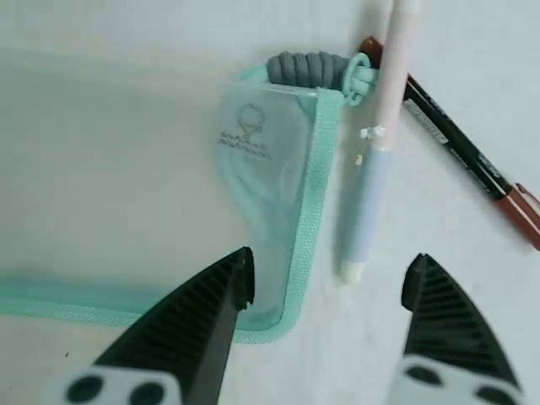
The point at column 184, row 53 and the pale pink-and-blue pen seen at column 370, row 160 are 10.3 cm apart.
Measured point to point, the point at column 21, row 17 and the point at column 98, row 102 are 4.9 cm apart.
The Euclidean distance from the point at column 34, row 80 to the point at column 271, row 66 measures 11.3 cm.
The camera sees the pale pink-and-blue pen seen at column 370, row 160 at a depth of 19.0 cm.
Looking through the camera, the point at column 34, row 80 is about 18.2 cm away.
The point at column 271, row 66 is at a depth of 18.2 cm.
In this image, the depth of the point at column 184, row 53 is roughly 18.1 cm.
